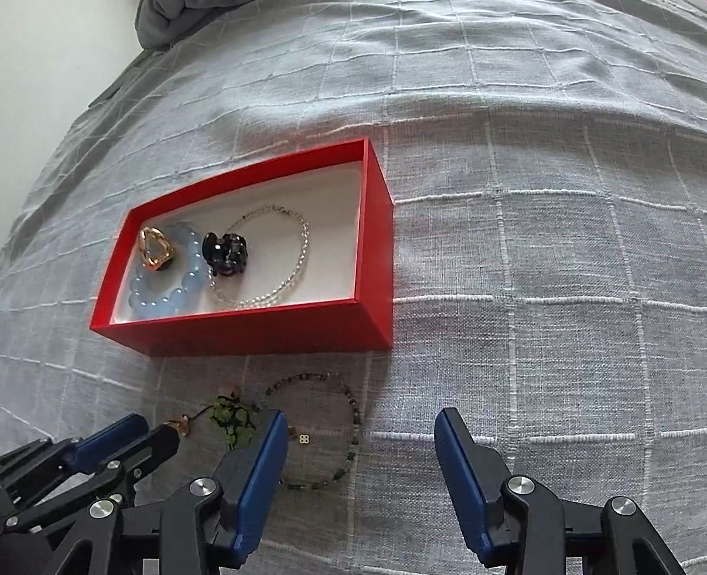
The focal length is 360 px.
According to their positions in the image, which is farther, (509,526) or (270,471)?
(270,471)

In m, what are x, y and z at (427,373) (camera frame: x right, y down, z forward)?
(0.036, 0.041, 0.169)

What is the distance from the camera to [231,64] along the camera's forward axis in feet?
1.400

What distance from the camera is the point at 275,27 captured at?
46.4cm

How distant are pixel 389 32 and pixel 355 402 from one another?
389 mm

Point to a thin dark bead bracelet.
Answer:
(325, 429)

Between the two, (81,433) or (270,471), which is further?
(81,433)

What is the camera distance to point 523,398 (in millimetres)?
149

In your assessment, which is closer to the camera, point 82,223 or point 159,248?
point 159,248

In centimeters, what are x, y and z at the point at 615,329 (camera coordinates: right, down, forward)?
(13.3, 1.8, 14.8)

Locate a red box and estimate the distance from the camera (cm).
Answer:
[267, 335], 16.8 cm

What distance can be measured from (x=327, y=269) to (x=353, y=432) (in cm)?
7.9

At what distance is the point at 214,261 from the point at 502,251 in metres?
0.153

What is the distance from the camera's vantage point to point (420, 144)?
237mm

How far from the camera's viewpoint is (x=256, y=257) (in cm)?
18.4

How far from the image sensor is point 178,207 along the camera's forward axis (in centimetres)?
21.9

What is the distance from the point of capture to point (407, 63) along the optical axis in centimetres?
29.9

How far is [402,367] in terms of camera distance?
0.570 ft

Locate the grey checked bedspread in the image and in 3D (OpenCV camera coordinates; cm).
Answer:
[565, 205], at (12.5, -5.2, 18.5)

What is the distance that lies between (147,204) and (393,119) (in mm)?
184
